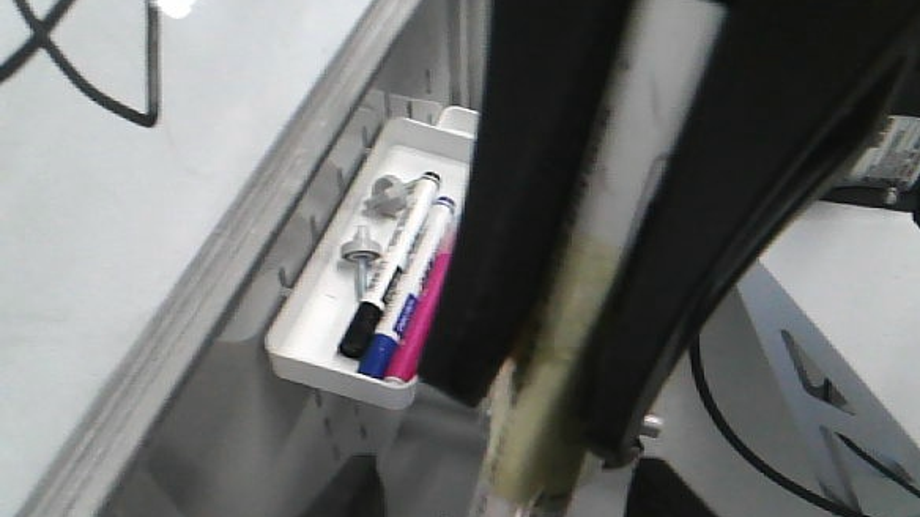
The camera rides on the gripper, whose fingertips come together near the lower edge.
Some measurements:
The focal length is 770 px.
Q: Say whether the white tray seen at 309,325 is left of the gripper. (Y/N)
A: Y
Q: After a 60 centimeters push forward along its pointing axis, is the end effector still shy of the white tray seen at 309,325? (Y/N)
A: N
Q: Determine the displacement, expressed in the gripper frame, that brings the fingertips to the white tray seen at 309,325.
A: left: 10.8 centimeters; down: 10.4 centimeters; forward: 31.5 centimeters
